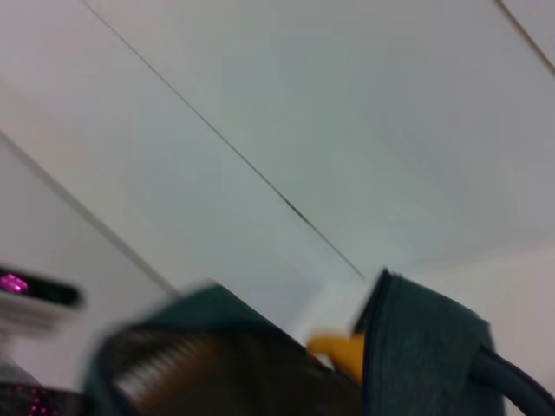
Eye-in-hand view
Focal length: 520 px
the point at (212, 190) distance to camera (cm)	75
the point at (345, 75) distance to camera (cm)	45
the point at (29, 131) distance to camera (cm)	111
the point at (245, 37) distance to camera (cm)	48
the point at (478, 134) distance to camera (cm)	42
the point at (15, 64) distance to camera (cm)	84
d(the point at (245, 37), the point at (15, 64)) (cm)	54
